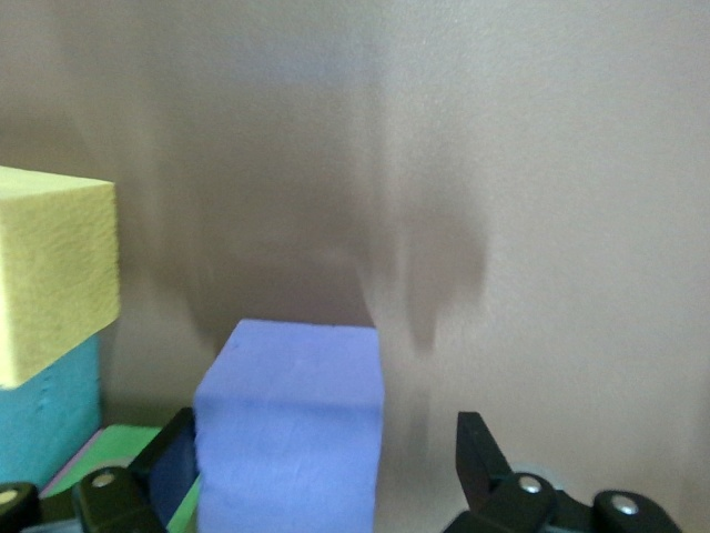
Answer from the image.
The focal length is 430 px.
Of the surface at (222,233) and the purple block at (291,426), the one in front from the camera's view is the purple block at (291,426).
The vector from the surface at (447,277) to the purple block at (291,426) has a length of 8.7 cm.
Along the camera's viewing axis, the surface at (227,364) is 14.4 cm out.
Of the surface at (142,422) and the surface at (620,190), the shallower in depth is the surface at (620,190).
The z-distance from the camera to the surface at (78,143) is 16.7 cm.
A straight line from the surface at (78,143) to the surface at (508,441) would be 22.2 cm long.
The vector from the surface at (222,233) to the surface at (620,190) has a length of 15.8 cm.
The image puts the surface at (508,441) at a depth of 19.7 cm.
